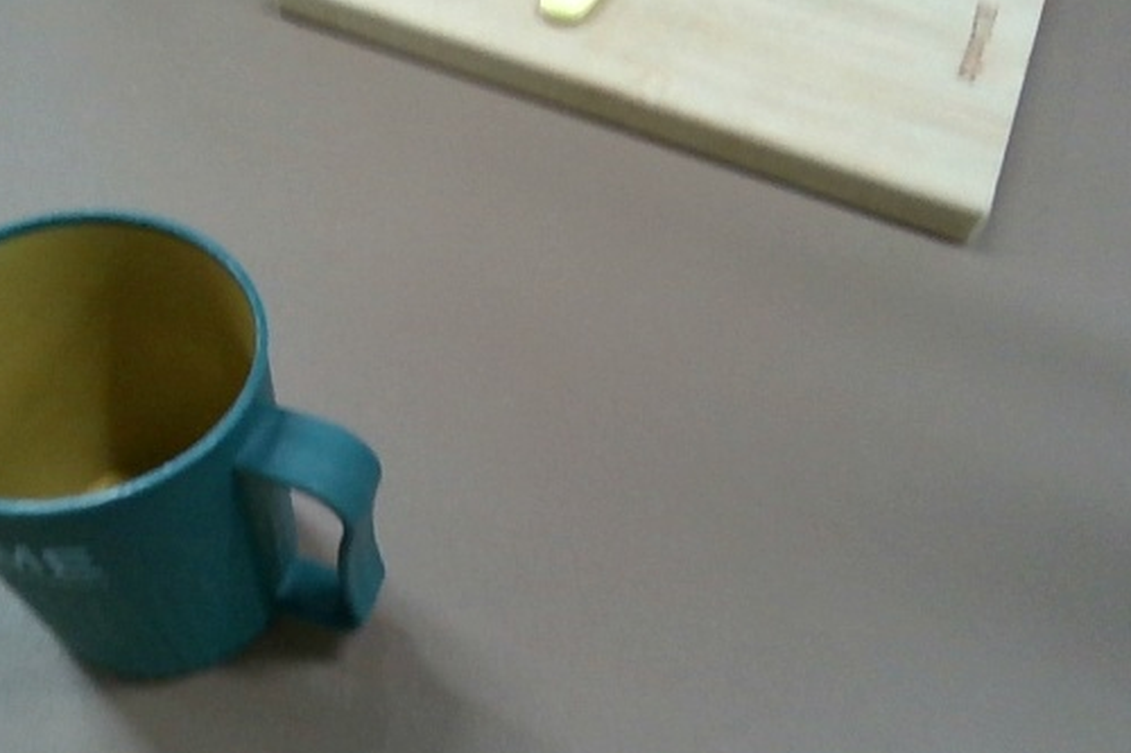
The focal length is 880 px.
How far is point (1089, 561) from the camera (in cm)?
27.7
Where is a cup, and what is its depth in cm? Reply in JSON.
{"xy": [107, 442], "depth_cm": 26.5}
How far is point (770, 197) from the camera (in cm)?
36.3
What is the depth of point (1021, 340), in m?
0.327
